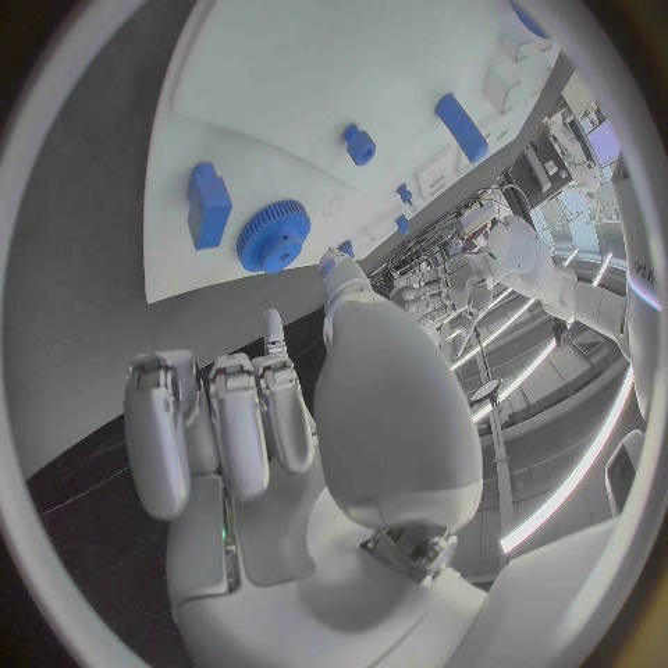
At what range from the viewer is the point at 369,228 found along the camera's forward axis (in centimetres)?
25.2

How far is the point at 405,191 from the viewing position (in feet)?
0.613

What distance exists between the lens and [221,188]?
63 millimetres

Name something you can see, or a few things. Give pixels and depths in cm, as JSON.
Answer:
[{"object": "gear", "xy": [273, 234], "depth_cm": 12.1}]

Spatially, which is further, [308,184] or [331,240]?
[331,240]

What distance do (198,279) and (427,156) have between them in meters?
0.243

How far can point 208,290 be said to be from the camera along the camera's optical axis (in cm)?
16.0

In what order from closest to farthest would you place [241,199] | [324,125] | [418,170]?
[324,125] → [241,199] → [418,170]

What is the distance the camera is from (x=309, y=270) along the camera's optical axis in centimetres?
29.3

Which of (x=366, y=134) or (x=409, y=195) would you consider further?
(x=409, y=195)

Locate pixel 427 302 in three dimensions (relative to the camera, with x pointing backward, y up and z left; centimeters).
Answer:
(-33.9, 5.0, -19.6)

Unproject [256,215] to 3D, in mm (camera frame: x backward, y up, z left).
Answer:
(-110, 63, 47)

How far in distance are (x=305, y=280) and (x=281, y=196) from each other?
8.32 inches

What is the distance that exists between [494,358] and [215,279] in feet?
18.210

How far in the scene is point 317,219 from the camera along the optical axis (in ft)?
0.531

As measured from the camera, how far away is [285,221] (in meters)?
0.119

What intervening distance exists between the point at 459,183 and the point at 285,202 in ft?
1.277

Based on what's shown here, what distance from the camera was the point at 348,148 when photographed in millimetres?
74
